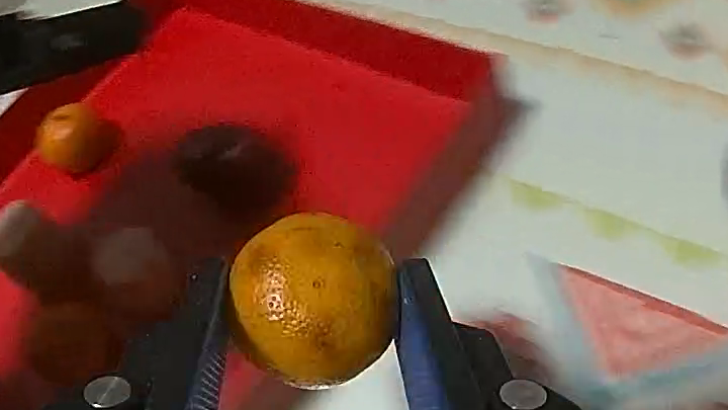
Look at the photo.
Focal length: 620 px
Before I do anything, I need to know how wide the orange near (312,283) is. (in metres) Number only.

0.03

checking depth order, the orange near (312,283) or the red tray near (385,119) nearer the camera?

orange

